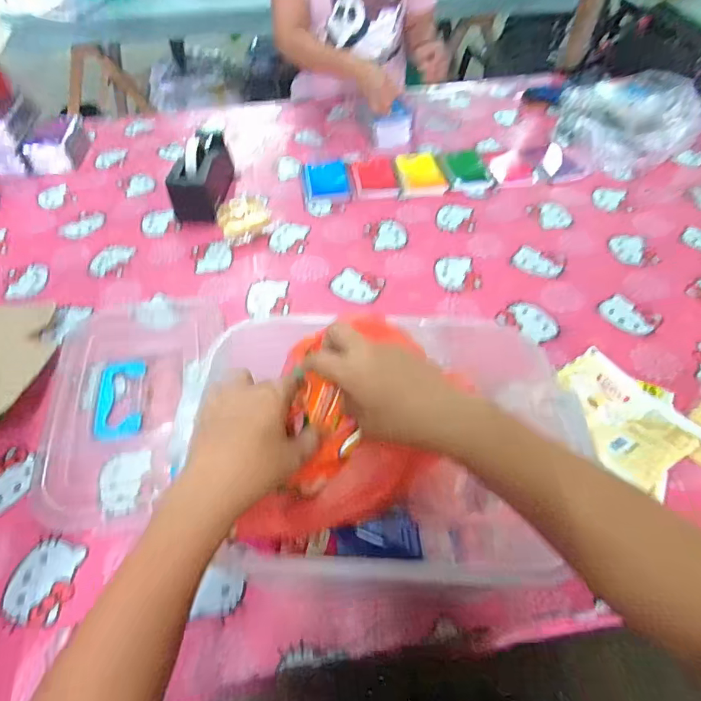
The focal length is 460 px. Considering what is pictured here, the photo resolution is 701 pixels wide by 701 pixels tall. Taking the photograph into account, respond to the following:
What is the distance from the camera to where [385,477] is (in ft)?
1.212

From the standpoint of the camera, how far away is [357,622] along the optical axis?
1.559ft

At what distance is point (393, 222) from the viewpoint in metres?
0.857

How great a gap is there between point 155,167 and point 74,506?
0.750 meters

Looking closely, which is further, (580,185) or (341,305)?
(580,185)

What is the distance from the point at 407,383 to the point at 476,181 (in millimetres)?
760

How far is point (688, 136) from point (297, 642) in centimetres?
121.0

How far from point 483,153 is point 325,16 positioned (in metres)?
0.507

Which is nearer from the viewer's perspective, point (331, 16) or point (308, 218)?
point (308, 218)

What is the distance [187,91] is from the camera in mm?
2331

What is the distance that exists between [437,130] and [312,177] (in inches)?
15.95

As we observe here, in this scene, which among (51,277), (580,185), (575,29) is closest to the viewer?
(51,277)

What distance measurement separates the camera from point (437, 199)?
0.898 meters

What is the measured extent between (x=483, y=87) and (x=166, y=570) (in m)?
1.401

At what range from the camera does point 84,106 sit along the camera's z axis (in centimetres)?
198.7

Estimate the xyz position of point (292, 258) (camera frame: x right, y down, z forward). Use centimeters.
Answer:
(-10.5, -16.5, 80.1)

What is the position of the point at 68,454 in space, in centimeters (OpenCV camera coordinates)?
(-35.1, 12.9, 55.1)

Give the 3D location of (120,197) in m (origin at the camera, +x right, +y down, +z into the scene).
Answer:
(-0.482, -0.321, 0.906)

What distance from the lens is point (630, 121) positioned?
3.429ft

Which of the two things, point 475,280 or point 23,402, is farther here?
point 475,280

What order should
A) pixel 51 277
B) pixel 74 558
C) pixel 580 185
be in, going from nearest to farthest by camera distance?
1. pixel 74 558
2. pixel 51 277
3. pixel 580 185

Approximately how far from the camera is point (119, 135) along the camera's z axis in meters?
1.072

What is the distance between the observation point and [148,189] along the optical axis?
920mm
